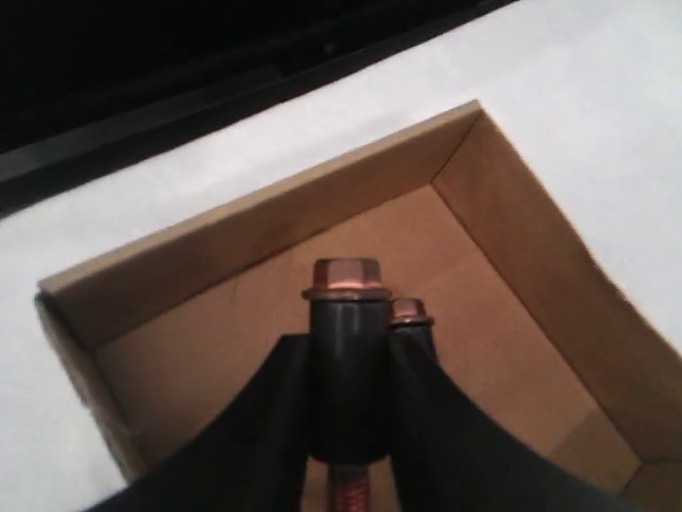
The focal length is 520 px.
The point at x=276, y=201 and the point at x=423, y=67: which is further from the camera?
The point at x=423, y=67
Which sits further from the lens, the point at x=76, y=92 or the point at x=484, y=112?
The point at x=76, y=92
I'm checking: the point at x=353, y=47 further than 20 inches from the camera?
No
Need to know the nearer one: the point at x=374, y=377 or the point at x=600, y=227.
The point at x=374, y=377
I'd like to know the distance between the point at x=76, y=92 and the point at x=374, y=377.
6.7 inches
